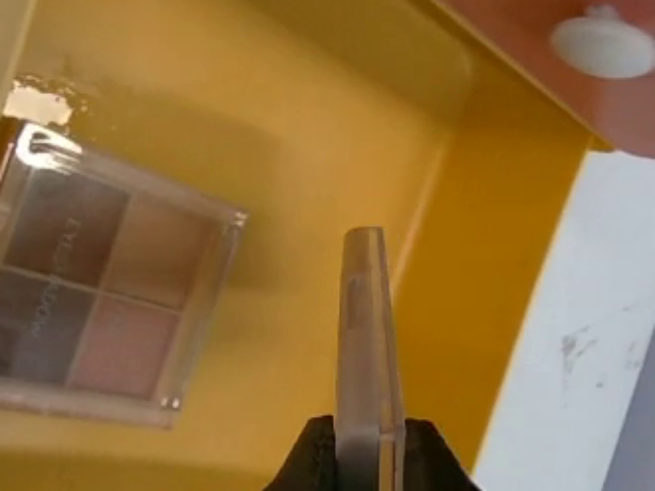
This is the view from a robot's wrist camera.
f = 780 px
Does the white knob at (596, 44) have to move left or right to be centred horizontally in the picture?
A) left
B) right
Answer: A
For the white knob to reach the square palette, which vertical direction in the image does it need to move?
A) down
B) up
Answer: A
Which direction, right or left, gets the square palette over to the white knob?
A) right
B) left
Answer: A
